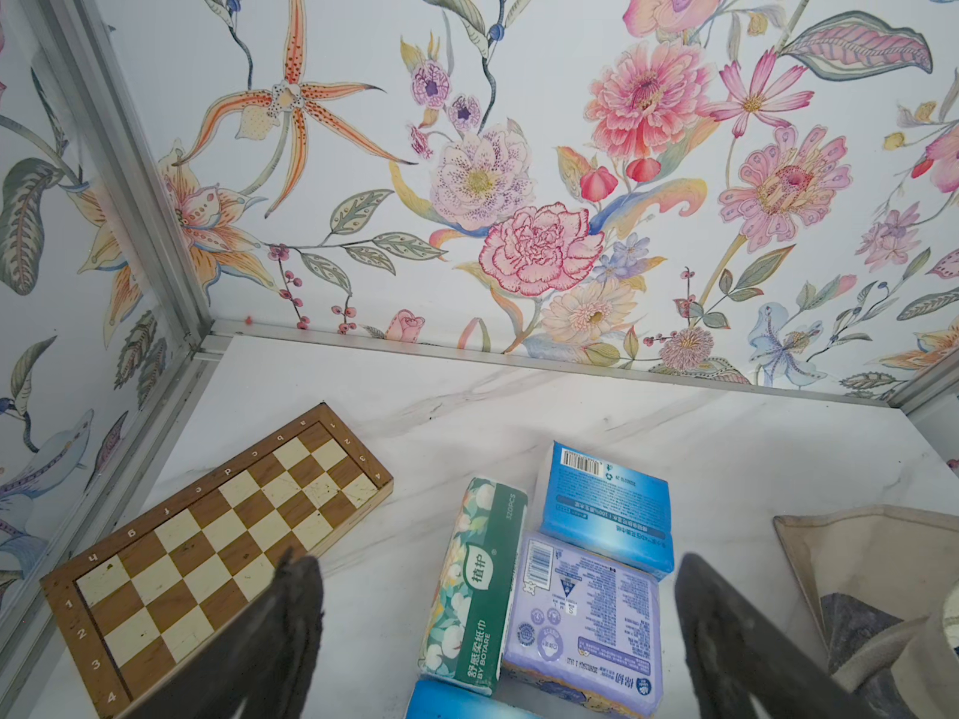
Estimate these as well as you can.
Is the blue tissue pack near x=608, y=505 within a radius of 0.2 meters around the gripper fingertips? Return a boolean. false
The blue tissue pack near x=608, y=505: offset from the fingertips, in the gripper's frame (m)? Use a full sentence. The TCP reaches the blue tissue pack near x=608, y=505 after a tool-frame translation of 0.11 meters to the right, 0.22 meters down and 0.23 meters forward.
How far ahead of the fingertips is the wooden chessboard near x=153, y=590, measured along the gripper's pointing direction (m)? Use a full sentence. The approach-axis offset between the TCP and the wooden chessboard near x=153, y=590 is 0.14 meters.
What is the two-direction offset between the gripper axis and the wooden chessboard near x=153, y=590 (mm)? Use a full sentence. To center the wooden chessboard near x=153, y=590 on the tool axis, the gripper moves 268 millimeters to the left and 207 millimeters down.
